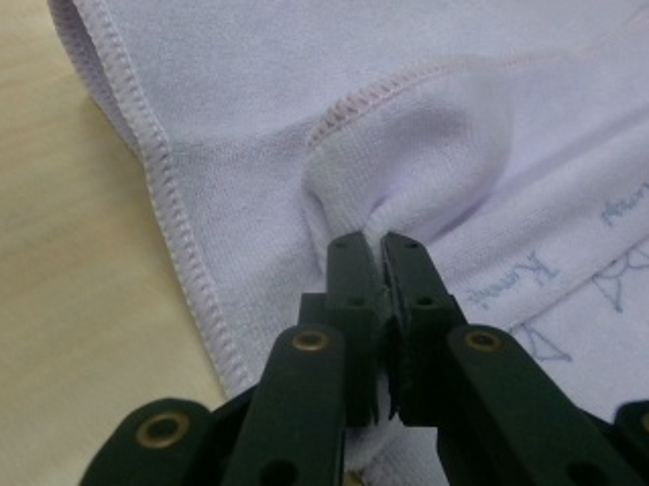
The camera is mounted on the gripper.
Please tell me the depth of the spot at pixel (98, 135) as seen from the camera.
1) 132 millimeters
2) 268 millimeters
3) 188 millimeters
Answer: 1)
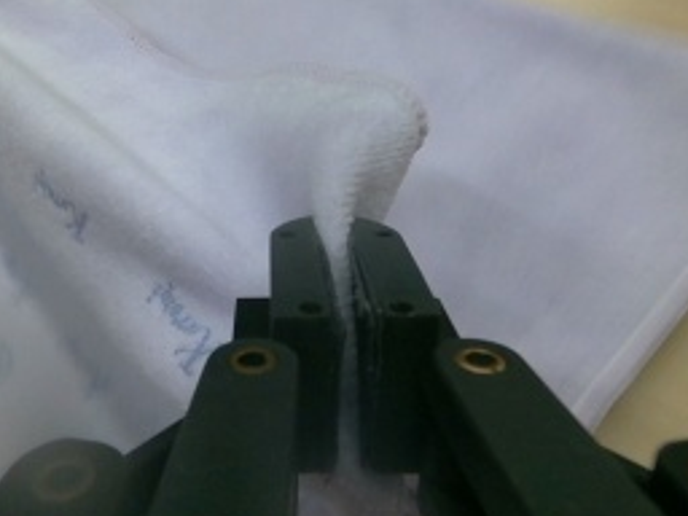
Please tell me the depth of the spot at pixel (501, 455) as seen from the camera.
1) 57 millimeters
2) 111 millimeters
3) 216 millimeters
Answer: 1)
